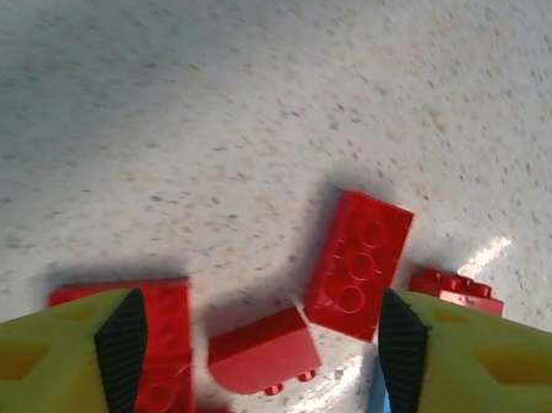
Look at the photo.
(1) Starting from the middle of the photo, should the arm slide left or right to touch the longer red brick at (360, 246)?
Solution: right
(2) If the arm must approach the longer red brick at (360, 246) from the side without crossing over the small red brick at (262, 349) in the image, should it come from the left or right?
Solution: right
(3) If you rotated this photo by 180 degrees, would the small red brick at (262, 349) be the higher of the two, compared with the longer red brick at (360, 246)?
Solution: yes
